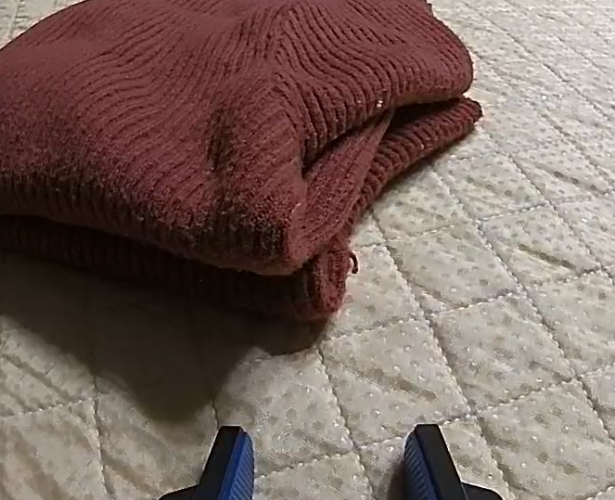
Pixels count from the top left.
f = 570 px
Input: I need the actual distance from pixel (201, 400) to pixel (599, 319), not the on-screen one. [inches] No need to be exact.
Output: 4
Input: I need the actual distance from pixel (467, 19) to pixel (421, 51), not the on-screen one. [inches] No need to be exact.
Output: 5
Input: I need the actual distance from pixel (422, 81) to pixel (531, 444), not the on-screen one. [inches] No need to be exact.
Output: 4
Input: Report the depth value at pixel (531, 444). [inches] No need to be exact.
Output: 5
Input: Distance of pixel (82, 195) from camera < 2.6in?
Output: Nope
Input: Looking at this photo, is pixel (201, 400) or pixel (421, 51) farther from where the picture was taken?
Output: pixel (421, 51)
